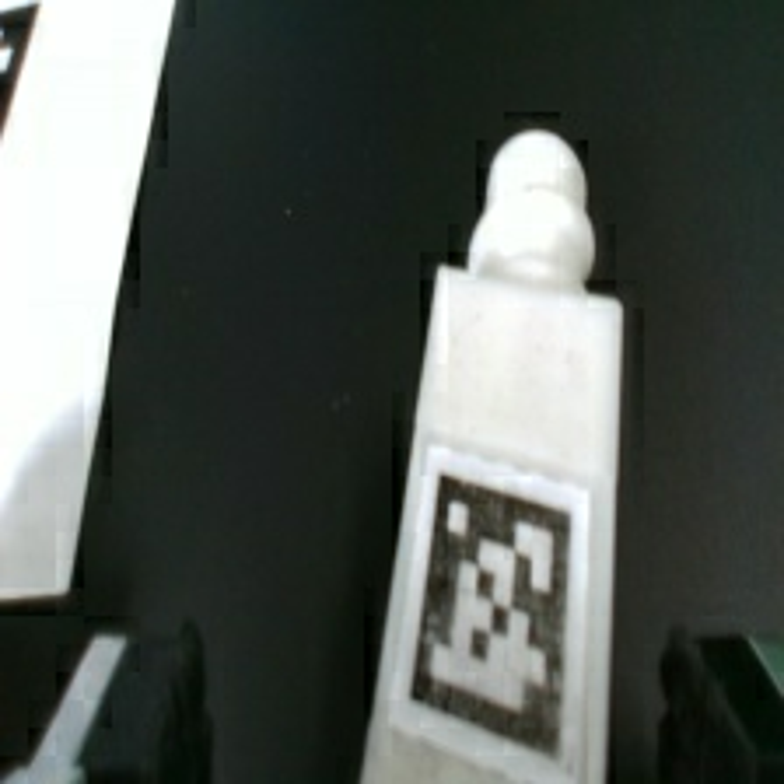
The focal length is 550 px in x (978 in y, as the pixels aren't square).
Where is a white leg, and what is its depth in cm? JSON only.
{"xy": [519, 421], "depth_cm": 8.8}
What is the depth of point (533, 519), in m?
0.081
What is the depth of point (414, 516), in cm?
8.4
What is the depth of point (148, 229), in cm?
15.6
